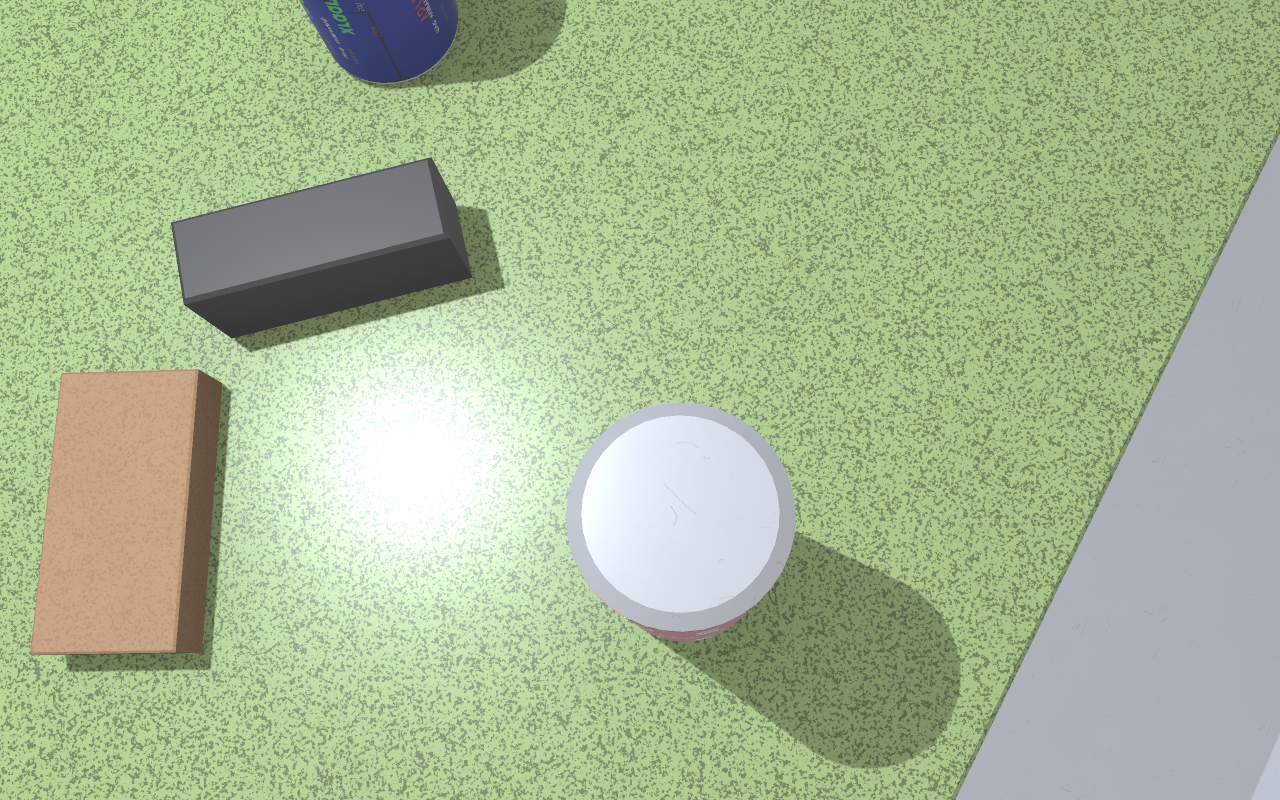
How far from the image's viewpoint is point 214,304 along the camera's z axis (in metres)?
0.372

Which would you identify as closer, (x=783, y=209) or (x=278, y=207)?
(x=278, y=207)

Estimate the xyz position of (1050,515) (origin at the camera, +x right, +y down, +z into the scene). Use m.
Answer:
(0.141, 0.040, 0.377)

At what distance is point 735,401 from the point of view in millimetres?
391

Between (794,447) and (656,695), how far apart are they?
98 mm

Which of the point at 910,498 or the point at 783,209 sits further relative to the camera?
the point at 783,209

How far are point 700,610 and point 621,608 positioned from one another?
18 millimetres

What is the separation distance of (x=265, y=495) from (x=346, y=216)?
0.343ft

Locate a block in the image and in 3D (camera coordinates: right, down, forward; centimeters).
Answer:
(321, 249), at (-10.7, -5.0, 36.7)

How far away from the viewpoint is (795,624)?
0.372 meters

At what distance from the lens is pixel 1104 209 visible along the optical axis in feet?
1.317

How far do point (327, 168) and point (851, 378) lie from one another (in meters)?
0.214

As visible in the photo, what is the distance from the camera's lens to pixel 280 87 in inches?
16.90

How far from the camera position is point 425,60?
41.6 centimetres

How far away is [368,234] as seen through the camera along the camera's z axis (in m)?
0.367

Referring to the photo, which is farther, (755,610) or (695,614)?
(755,610)

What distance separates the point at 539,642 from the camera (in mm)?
375

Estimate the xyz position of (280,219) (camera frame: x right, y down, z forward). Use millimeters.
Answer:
(-121, -61, 370)
